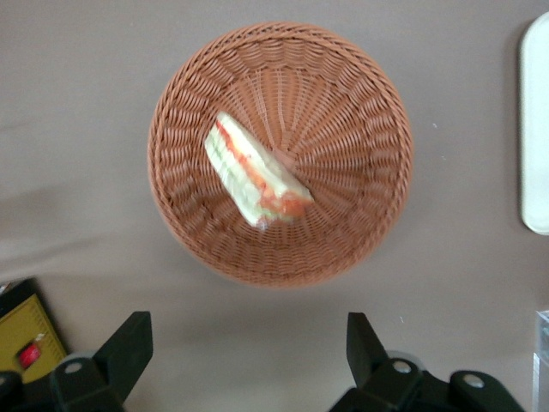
Q1. Hey, are your fingertips off to the left of the basket at <360, 129>? Yes or no?
A1. Yes

Q2. In camera terms, the target is the basket at <360, 129>: what left/right, up/down and forward/back move should the sandwich at <253, 172> make to get there?
A2. Right 123 mm, up 60 mm, forward 75 mm

